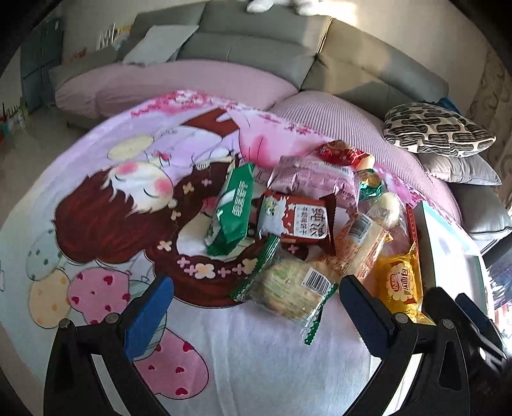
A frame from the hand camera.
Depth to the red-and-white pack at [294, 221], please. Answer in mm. About 178 millimetres from the camera.
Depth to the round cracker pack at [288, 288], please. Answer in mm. About 145 millimetres from the camera.
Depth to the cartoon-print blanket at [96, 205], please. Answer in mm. About 160 millimetres from the camera.
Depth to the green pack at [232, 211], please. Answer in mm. About 156 millimetres from the camera.
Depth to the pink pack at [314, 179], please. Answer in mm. About 194 millimetres from the camera.
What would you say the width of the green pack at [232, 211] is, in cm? About 2.7 centimetres.
